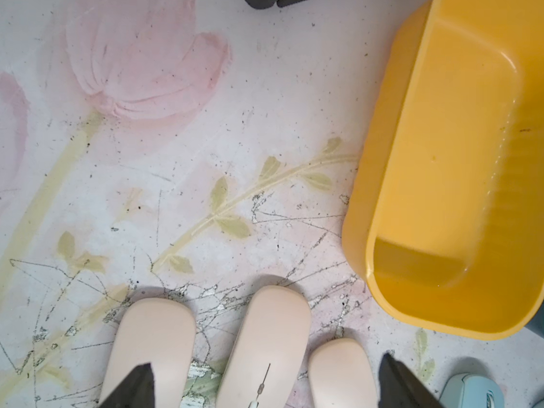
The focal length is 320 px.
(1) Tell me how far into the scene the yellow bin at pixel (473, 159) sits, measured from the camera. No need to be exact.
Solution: About 12 inches.
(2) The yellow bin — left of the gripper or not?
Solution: No.
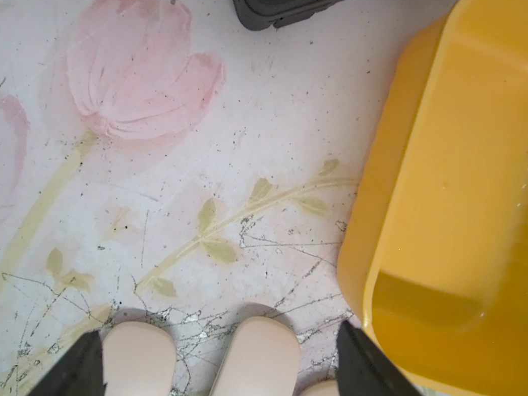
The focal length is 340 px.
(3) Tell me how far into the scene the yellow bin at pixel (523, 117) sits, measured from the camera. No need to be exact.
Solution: About 11 inches.
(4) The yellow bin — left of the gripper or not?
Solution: No.
